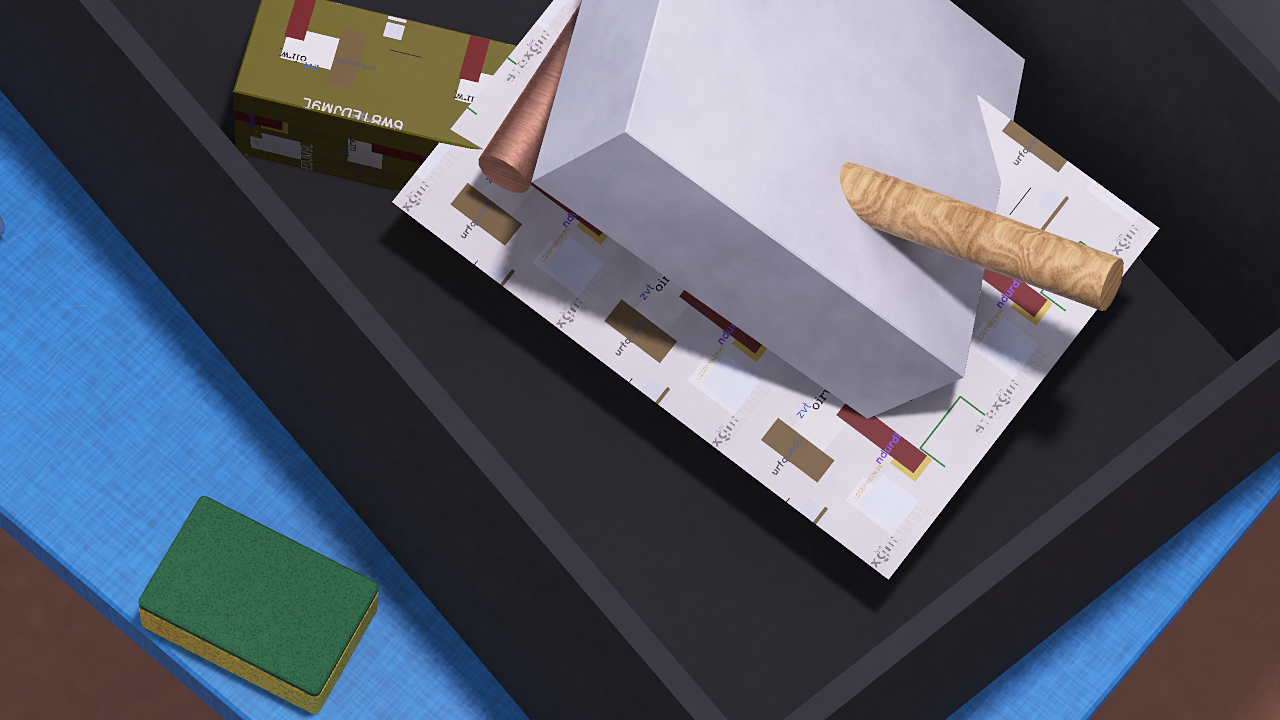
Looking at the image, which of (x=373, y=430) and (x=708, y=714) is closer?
(x=708, y=714)

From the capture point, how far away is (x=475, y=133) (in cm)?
182.5

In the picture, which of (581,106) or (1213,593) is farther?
(1213,593)

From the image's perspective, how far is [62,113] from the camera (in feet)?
5.965

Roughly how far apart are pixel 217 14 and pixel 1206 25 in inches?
20.07

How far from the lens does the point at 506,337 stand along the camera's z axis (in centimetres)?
186.0

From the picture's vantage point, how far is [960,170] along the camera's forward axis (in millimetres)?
1788

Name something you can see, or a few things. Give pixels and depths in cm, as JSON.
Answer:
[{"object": "sponge", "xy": [259, 604], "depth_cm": 176.4}]

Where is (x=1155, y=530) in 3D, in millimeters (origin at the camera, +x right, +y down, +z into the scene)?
(242, 80, 1793)

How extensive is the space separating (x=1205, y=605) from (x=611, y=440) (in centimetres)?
95.8

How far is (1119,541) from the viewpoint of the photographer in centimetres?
174.2

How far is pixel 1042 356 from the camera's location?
1790 millimetres

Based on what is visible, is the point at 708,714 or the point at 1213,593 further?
the point at 1213,593

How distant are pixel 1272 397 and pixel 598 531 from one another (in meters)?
0.329

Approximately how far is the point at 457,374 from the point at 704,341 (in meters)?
0.130

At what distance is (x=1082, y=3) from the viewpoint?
179.1 cm

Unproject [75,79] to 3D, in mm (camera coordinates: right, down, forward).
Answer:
(-260, -129, 1759)

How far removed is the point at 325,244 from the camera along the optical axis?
1.871m
